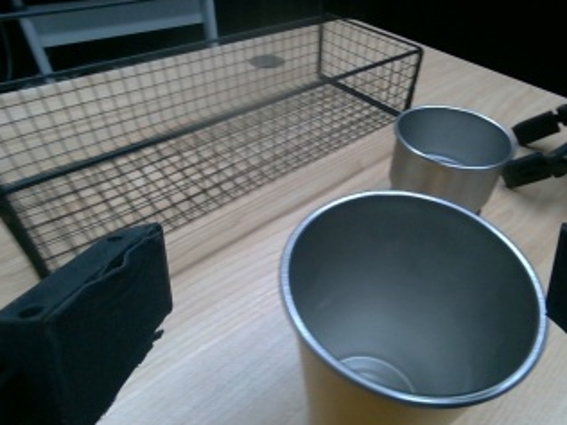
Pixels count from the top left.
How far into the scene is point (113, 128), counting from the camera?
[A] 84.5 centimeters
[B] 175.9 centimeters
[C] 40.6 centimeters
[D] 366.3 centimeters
C
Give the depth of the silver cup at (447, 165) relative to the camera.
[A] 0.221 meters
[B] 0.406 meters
A
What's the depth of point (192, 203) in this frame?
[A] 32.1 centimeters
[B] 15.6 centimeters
A
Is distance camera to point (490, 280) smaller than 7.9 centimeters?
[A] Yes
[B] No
B
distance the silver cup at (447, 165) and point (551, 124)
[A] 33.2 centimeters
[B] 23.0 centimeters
B
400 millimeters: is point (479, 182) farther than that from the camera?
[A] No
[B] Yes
A
